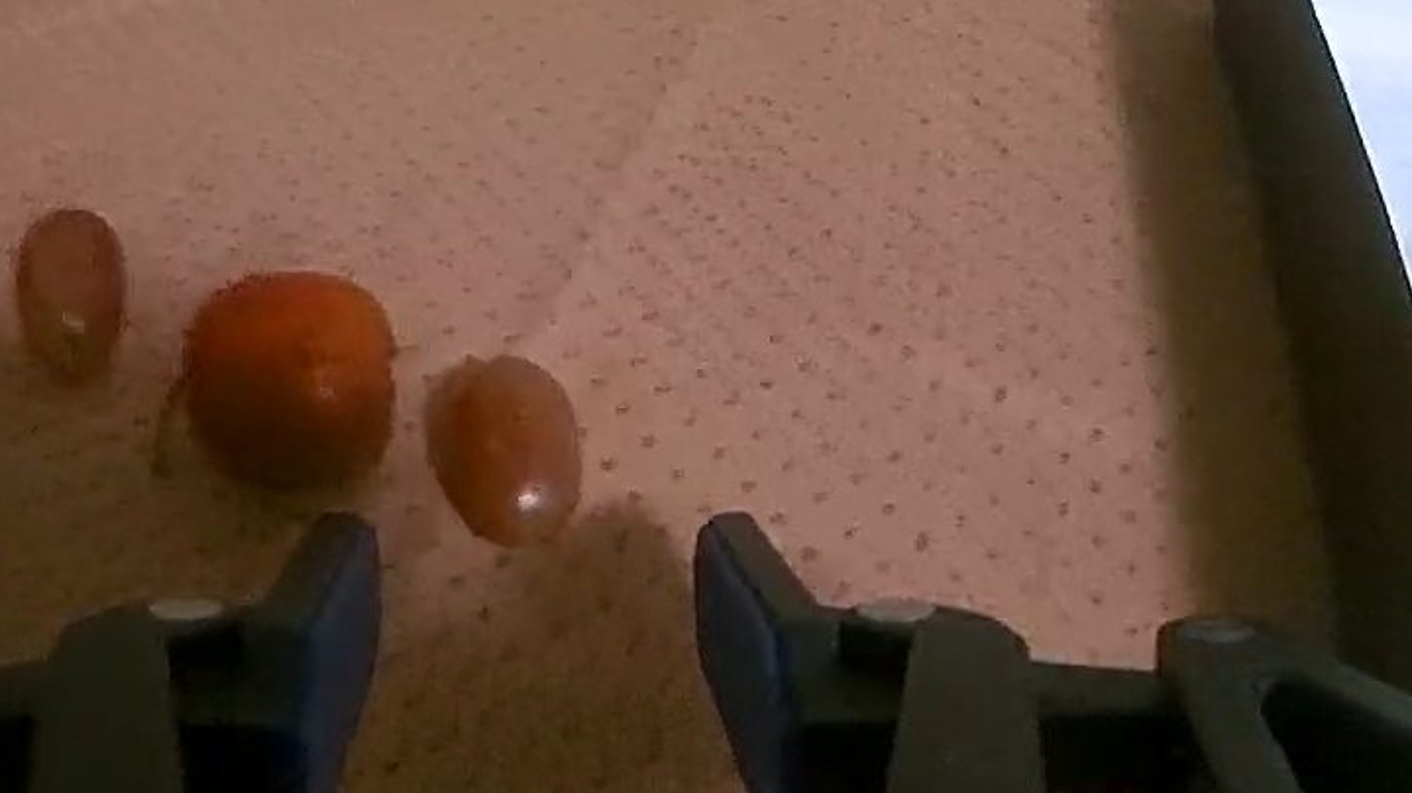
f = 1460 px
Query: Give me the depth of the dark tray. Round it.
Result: Approx. 0.20m.
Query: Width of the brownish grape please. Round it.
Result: Approx. 0.02m.
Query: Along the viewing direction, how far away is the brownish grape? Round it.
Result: Approx. 0.19m.
